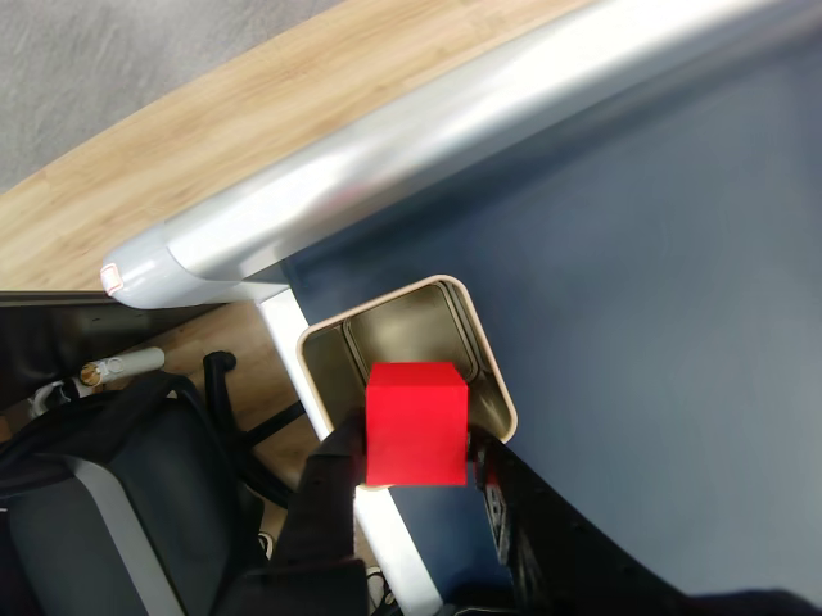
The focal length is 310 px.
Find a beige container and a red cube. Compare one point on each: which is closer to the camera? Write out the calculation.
Beige container: pixel (427, 321), depth ≈ 19.1 cm
Red cube: pixel (415, 401), depth ≈ 11.3 cm
Compare the depths: 11.3 < 19.1
Closer: red cube
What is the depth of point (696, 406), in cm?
20.9
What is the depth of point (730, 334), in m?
0.200
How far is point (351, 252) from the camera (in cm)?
18.9
